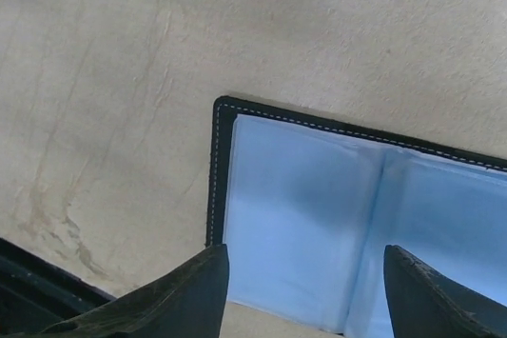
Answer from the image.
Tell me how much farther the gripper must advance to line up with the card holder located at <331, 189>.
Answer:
3.5 centimetres
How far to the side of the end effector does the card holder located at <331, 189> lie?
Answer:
1.1 centimetres right
